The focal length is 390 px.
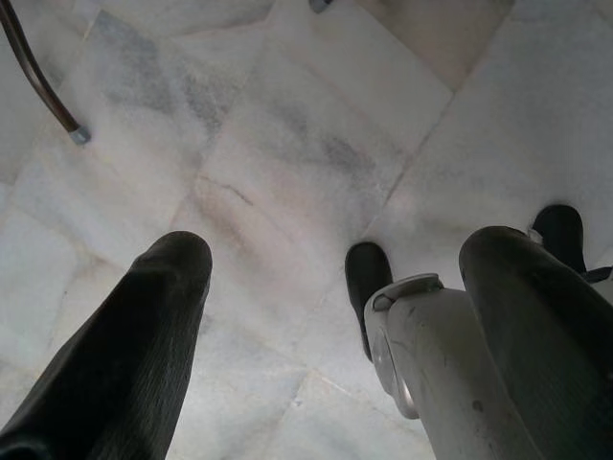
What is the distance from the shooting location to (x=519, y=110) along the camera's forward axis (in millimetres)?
556

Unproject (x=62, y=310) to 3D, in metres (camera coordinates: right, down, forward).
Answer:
(-0.407, 0.134, 0.636)

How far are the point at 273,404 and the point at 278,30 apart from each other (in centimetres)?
57.3

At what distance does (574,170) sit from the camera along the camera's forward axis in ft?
1.83

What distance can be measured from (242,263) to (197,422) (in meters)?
0.28

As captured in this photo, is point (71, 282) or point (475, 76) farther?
point (71, 282)

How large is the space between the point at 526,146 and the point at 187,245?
0.59 metres

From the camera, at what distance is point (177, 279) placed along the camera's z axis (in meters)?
0.08

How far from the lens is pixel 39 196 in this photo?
619 mm

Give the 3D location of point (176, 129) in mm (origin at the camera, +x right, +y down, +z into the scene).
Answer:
(-204, -152, 592)

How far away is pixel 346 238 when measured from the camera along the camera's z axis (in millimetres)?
589

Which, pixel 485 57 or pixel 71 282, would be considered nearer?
pixel 485 57

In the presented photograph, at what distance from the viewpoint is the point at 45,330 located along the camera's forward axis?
0.64 metres

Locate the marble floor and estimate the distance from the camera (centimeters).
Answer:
[287, 163], 58.5 centimeters

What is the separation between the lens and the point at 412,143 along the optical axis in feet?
1.87

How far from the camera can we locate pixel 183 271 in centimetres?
8.1

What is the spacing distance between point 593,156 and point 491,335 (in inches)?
23.86

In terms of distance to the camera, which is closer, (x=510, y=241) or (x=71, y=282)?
(x=510, y=241)
